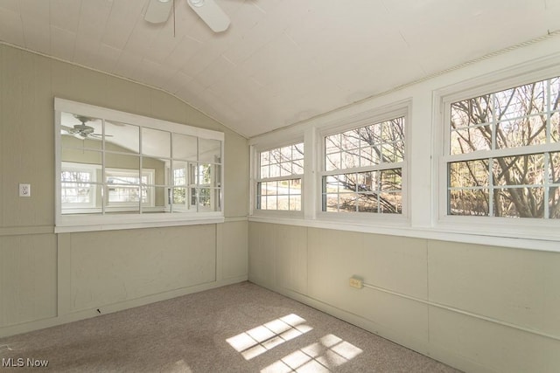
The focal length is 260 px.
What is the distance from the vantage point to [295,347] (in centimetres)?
218

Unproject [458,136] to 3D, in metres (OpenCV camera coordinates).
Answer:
(1.39, -0.39, 2.04)

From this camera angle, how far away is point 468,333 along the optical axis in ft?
6.12

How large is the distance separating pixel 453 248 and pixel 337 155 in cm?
141

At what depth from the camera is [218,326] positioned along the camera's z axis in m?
2.53

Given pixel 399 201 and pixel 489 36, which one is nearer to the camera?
pixel 489 36

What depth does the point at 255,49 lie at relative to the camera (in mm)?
2307

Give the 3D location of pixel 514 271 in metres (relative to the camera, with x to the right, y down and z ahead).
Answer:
(1.52, 0.55, 1.70)

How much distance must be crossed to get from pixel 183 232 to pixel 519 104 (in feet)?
11.4

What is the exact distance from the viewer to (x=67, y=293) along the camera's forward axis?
259 centimetres

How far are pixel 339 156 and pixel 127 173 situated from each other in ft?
7.93

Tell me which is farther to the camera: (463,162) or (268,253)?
(268,253)

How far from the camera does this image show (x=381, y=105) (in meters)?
2.41

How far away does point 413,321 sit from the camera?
7.01 feet

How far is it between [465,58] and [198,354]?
2.99 meters

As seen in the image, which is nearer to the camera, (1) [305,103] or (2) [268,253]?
(1) [305,103]

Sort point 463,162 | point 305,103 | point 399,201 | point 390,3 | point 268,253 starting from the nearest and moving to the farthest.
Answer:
1. point 390,3
2. point 463,162
3. point 399,201
4. point 305,103
5. point 268,253

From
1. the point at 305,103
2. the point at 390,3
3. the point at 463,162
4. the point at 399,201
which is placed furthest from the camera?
the point at 305,103

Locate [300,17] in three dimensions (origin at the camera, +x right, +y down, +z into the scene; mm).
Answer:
(150, -1233, 1917)

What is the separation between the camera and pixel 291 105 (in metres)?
2.94

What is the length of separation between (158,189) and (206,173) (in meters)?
0.66

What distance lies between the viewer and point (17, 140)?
238 cm

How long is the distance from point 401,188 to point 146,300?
9.91 feet
